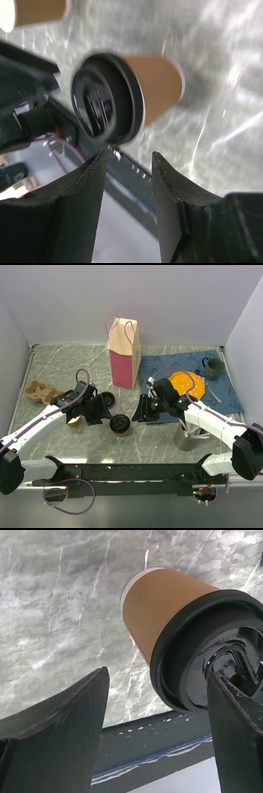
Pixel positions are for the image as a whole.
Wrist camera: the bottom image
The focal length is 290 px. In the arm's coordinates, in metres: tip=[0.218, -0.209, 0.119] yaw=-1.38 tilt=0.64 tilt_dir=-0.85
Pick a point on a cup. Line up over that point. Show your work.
Cup: pixel (177, 613)
Where the gripper would land: (86, 598)
Gap right in the picture ≈ 0.028 m
Gap up in the picture ≈ 0.017 m (as if seen from straight overhead; perspective puts the point's pixel below the landing spot)
Picture right, in the arm's axes = (cos(yaw), sin(yaw)) = (cos(-1.38), sin(-1.38)) = (0.190, -0.982)
Picture up, in the arm's axes = (-sin(yaw), cos(yaw)) = (0.982, 0.190)
Move = gap right · picture right + gap up · picture up = 0.028 · (0.190, -0.982) + 0.017 · (0.982, 0.190) = (0.022, -0.024) m
Target = tip + move = (0.218, -0.209) + (0.022, -0.024) = (0.240, -0.233) m
Distance to move = √(0.022² + (-0.024)²) = 0.033 m
Lined up to begin with (within 0.02 m)? 0.033 ≥ 0.02, so no
